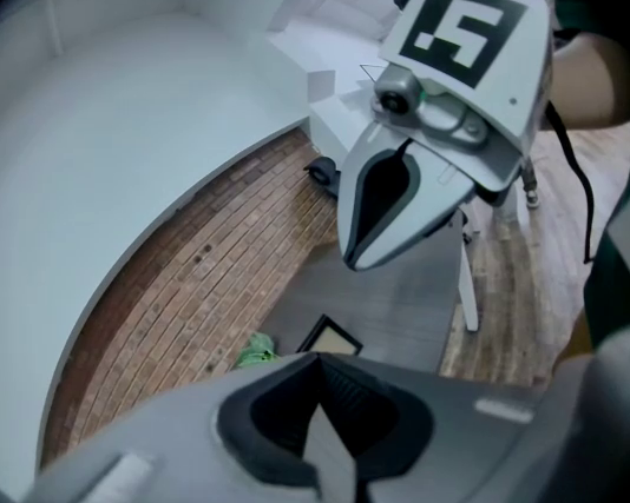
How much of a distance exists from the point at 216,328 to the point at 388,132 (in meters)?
0.94

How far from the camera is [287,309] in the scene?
0.79 m

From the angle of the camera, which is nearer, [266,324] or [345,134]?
[266,324]

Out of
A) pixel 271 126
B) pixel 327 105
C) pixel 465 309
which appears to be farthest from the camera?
pixel 327 105

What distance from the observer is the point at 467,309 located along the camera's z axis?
68.8cm

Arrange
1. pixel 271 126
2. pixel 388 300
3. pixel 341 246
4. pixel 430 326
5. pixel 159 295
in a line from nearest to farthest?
pixel 341 246
pixel 430 326
pixel 388 300
pixel 159 295
pixel 271 126

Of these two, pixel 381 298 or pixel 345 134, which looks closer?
pixel 381 298

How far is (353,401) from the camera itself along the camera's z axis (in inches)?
2.62

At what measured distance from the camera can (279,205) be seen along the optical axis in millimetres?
1036

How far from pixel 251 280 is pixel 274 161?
0.74 metres

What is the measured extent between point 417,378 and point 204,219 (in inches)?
37.59

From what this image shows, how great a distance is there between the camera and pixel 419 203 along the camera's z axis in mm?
102

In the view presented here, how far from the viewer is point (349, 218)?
14.8cm

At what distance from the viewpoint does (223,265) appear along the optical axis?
0.81m

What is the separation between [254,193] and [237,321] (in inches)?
27.31

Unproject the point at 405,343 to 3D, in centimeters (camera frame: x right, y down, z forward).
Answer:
(20.1, 19.9, 34.0)

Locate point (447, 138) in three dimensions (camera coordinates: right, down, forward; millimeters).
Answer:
(72, -63, 77)

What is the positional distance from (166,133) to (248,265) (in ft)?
2.52

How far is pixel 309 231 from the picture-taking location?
113.6cm

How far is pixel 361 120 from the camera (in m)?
1.65

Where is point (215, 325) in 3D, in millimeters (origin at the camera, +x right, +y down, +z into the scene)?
(-481, 354, 743)

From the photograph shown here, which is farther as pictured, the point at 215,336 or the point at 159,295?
the point at 215,336

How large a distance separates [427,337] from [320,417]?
11.93 inches
